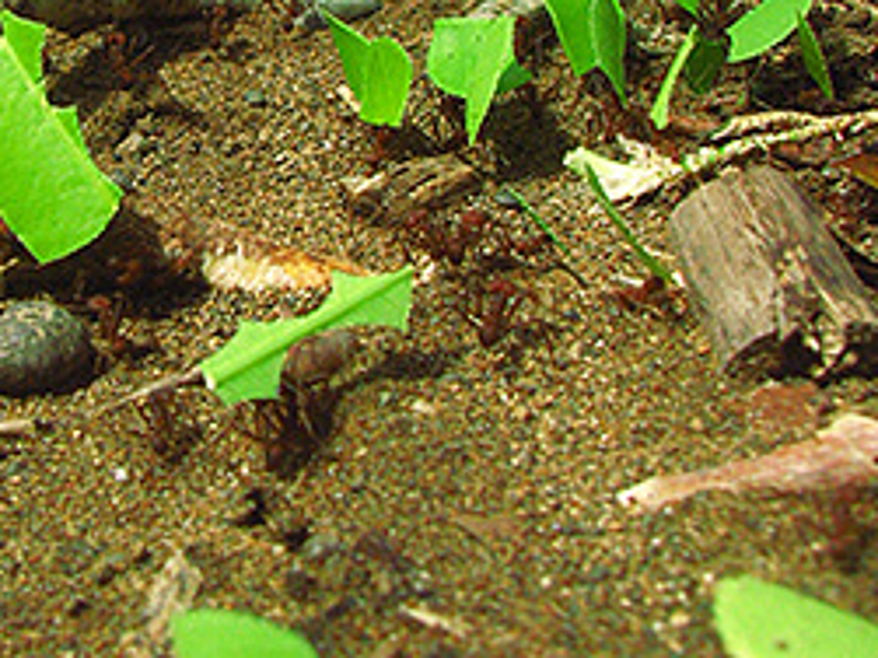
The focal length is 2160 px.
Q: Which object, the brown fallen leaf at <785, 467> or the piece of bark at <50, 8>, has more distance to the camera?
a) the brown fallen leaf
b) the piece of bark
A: b)
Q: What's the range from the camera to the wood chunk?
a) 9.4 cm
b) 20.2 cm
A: b)
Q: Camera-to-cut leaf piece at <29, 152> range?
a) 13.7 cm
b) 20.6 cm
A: b)
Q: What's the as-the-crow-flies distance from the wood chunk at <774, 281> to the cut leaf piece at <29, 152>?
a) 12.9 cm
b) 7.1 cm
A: b)
